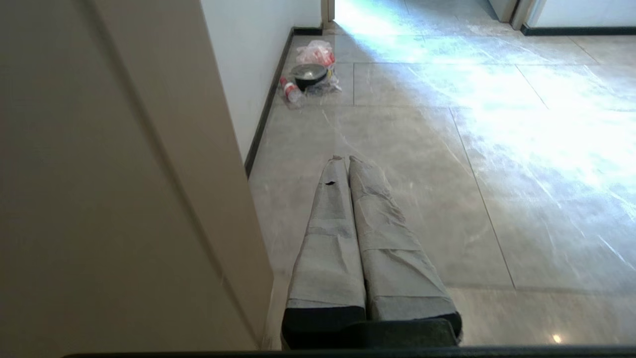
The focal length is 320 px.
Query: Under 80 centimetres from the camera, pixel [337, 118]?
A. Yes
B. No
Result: B
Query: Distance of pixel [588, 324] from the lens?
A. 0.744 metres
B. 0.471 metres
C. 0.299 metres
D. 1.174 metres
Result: A
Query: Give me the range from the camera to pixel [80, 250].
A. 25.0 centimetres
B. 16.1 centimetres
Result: B
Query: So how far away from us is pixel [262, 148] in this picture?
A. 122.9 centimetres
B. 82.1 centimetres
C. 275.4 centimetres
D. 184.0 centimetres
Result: A
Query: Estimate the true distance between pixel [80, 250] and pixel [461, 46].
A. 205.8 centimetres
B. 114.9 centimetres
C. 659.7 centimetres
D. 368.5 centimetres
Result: A
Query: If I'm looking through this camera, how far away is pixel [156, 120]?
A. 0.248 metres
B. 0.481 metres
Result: A
